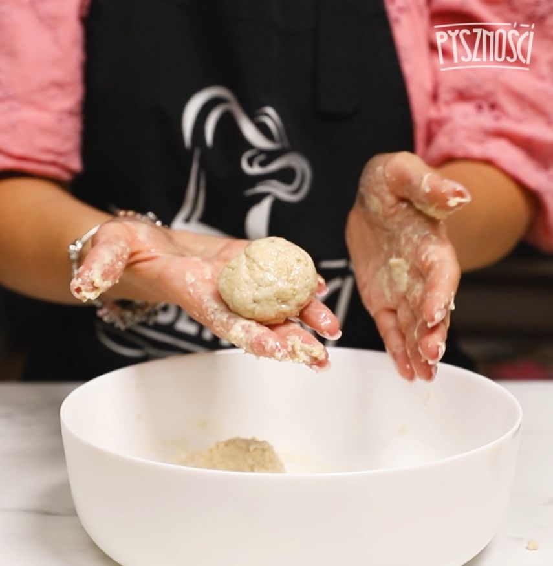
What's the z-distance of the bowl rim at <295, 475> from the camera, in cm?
67.9
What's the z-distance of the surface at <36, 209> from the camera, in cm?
99.2
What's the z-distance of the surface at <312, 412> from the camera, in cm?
92.0
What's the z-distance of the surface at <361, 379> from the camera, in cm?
90.3
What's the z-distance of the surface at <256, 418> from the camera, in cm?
92.1
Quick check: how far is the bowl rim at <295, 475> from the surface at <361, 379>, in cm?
23.3
